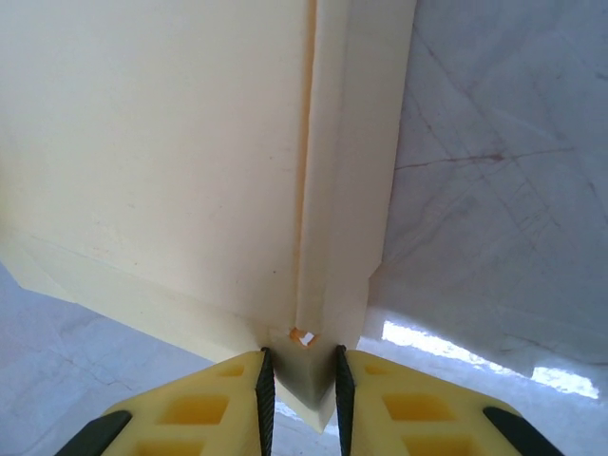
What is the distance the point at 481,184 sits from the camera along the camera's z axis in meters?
0.09

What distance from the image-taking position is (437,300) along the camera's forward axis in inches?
3.94

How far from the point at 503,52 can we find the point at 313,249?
0.193 ft

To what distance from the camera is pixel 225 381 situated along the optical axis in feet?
0.24

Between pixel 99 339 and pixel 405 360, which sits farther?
pixel 99 339

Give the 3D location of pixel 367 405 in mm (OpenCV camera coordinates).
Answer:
(12, 30, 63)

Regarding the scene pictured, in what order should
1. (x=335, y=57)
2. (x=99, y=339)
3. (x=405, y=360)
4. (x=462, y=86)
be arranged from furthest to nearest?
(x=99, y=339)
(x=405, y=360)
(x=462, y=86)
(x=335, y=57)

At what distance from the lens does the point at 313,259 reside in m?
0.08

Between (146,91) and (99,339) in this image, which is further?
(99,339)

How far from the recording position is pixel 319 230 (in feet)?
0.24

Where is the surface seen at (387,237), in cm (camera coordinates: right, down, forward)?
(2.4, 0.2, 10.3)

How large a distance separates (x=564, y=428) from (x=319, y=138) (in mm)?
94

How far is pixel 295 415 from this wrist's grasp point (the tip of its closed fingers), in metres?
0.06

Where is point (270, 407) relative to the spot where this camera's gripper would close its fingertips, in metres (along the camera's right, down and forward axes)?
(-0.008, 0.006, -0.007)

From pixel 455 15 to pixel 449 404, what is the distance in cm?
8.0

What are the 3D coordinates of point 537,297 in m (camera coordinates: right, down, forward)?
(0.057, 0.016, 0.088)

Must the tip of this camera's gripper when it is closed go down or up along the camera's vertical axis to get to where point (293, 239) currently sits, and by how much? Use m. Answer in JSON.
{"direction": "up", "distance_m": 0.033}

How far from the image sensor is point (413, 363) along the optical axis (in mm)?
108

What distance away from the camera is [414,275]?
101 millimetres

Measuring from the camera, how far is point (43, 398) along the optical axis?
0.25 metres

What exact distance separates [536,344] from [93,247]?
0.13 meters

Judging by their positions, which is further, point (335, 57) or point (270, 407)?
point (270, 407)

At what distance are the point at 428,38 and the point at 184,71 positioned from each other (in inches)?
2.19

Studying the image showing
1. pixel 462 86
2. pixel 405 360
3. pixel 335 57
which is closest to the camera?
pixel 335 57

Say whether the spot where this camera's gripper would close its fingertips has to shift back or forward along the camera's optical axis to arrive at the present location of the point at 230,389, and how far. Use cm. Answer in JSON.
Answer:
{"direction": "back", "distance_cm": 2.3}

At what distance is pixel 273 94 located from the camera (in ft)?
0.23
